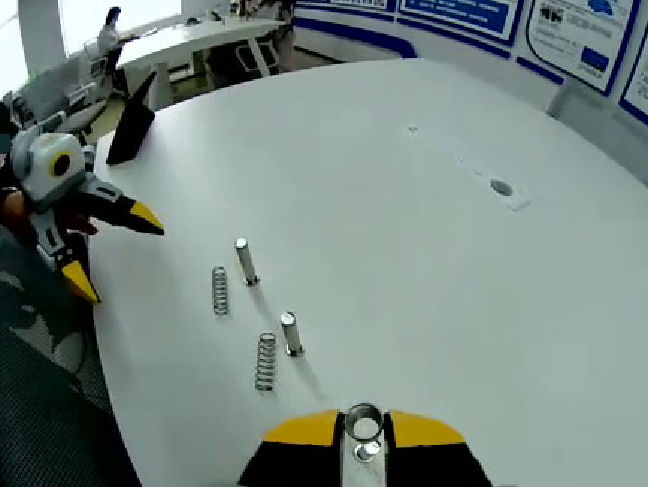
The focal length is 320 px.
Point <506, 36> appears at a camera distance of 1.56m.
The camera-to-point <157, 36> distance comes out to 2.22m.
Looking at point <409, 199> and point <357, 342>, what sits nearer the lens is point <357, 342>.
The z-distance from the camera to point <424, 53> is 2.26m.
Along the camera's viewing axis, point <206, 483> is 0.19m out.
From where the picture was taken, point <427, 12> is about 2.00m away.
